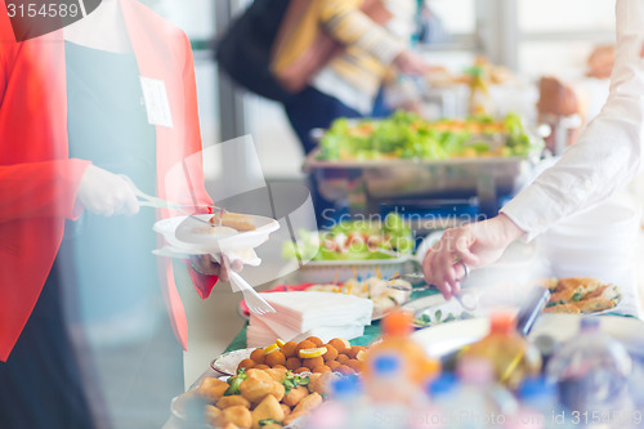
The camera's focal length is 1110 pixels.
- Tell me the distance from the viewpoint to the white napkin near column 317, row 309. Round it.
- About 6 feet.
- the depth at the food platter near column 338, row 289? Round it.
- About 7 feet.
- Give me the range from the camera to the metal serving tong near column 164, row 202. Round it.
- About 6 feet.
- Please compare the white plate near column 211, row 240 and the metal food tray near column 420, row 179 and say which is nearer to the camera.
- The white plate.
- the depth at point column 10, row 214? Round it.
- About 6 feet.
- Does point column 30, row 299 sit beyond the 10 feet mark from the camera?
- No.
